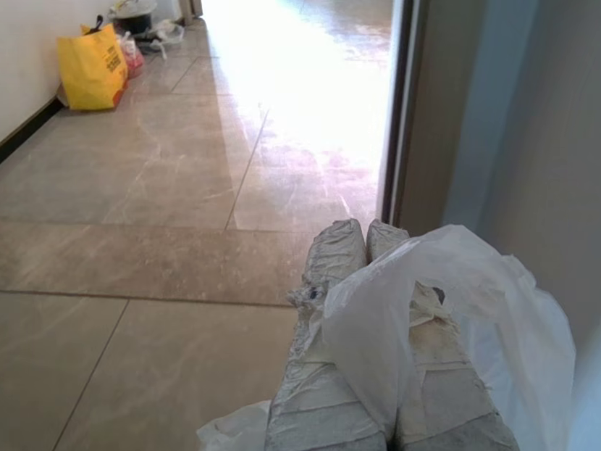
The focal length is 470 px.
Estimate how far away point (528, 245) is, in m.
0.61
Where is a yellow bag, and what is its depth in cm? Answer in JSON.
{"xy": [91, 60], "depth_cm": 159.8}
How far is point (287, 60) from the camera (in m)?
2.10
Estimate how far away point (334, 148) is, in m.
1.51
